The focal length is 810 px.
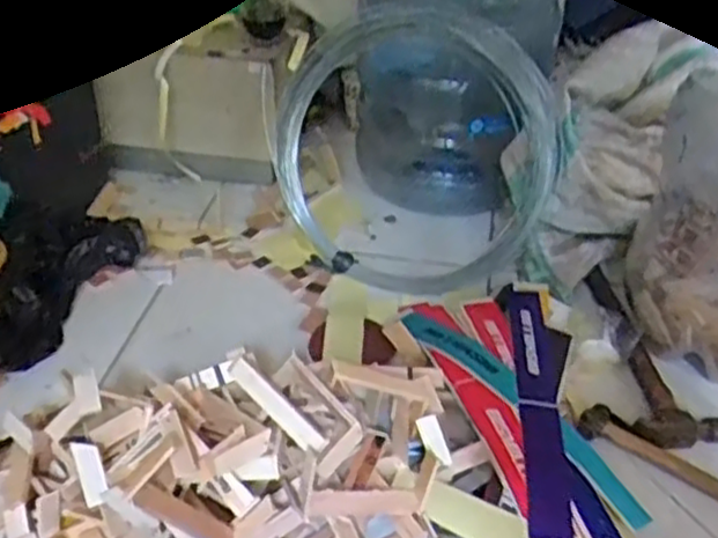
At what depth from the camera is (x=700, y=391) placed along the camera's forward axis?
82.4cm

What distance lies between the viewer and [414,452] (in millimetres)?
731

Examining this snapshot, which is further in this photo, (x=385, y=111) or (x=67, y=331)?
(x=385, y=111)

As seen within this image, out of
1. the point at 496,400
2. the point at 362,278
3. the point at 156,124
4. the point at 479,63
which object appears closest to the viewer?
the point at 496,400

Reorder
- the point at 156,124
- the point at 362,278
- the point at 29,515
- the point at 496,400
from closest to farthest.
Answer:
the point at 29,515 → the point at 496,400 → the point at 362,278 → the point at 156,124

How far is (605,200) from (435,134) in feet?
0.784

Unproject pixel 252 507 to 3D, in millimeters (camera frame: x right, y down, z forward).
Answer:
(-81, 181, 615)

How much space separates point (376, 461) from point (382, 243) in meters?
0.389

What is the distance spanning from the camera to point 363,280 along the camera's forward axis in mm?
966

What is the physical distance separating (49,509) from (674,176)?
2.084 feet

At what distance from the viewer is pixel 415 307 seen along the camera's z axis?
92.6 centimetres

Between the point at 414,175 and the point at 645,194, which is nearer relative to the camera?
the point at 645,194

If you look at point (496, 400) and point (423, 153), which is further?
point (423, 153)

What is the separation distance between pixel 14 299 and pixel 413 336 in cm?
41.6

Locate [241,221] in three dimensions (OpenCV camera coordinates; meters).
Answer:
(-0.155, -0.062, 1.058)

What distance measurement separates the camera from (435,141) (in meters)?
1.026

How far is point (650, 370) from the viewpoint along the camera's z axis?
0.846 metres

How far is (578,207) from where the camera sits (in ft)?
2.975

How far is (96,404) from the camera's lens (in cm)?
65.7

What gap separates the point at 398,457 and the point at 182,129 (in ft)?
1.877

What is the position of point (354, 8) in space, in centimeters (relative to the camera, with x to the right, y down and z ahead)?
(-0.5, -31.0, 95.9)

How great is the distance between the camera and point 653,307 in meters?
0.831

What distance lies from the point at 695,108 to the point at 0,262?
675 mm
